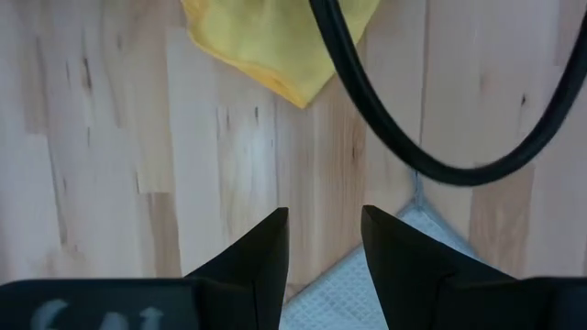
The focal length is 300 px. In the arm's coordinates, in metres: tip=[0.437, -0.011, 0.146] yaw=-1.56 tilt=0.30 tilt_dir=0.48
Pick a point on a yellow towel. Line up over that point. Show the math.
Yellow towel: pixel (260, 33)
Going straight down, the gripper lands at: (332, 175)
Offset right in the image ≈ -0.057 m
Offset up in the image ≈ 0.116 m
Image right, in the arm's axes = (cos(yaw), sin(yaw)) = (cos(-1.56), sin(-1.56)) = (0.011, -1.000)
Image up, in the arm's axes = (-sin(yaw), cos(yaw)) = (1.000, 0.011)
Move = offset right × image right + offset up × image up = -0.057 × (0.011, -1.000) + 0.116 × (1.000, 0.011) = (0.115, 0.058) m
Goal = tip + move = (0.437, -0.011) + (0.115, 0.058) = (0.552, 0.047) m
Distance to move = √(0.115² + 0.058²) = 0.129 m
Lined up before moving (within 0.02 m)? 0.129 ≥ 0.02, so no
